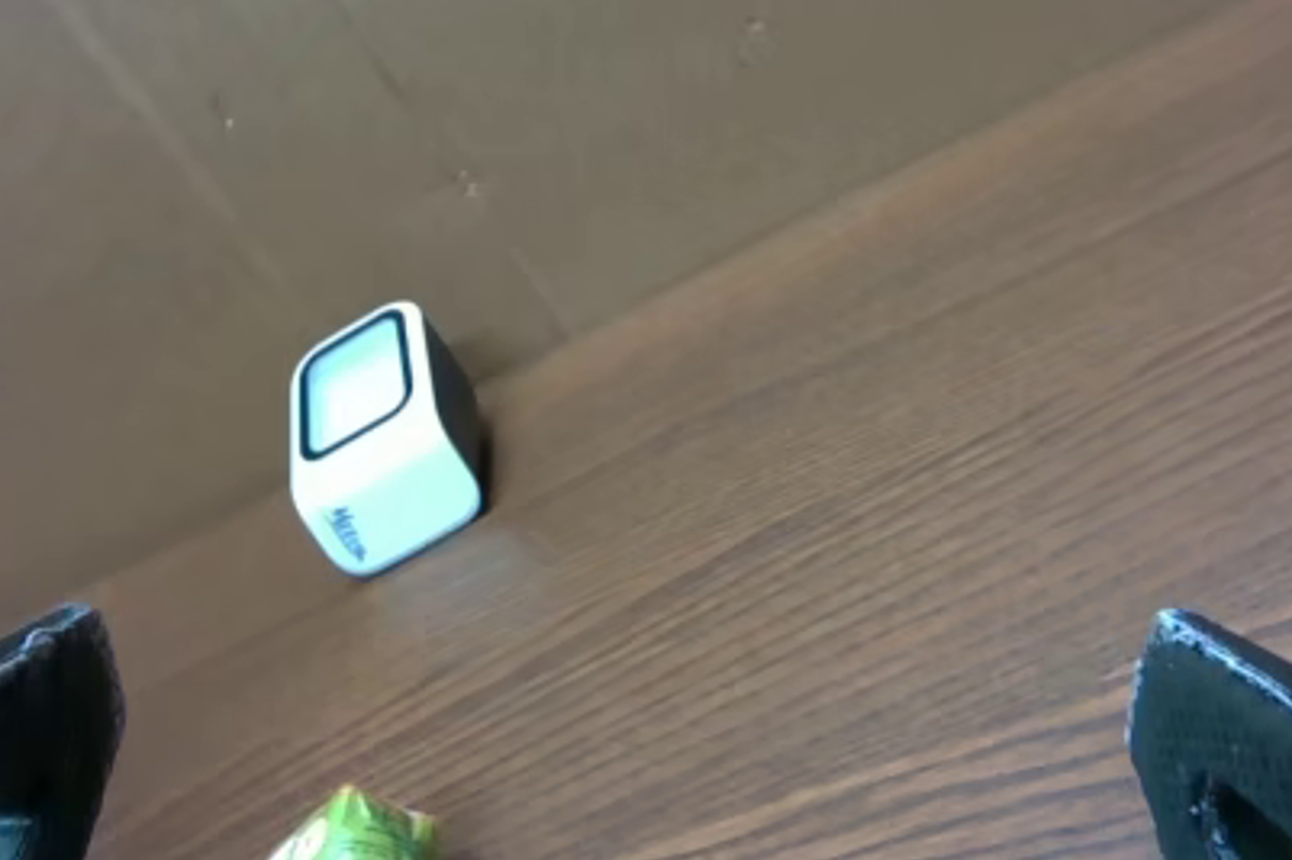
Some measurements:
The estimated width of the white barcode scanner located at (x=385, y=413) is 10.7 centimeters.
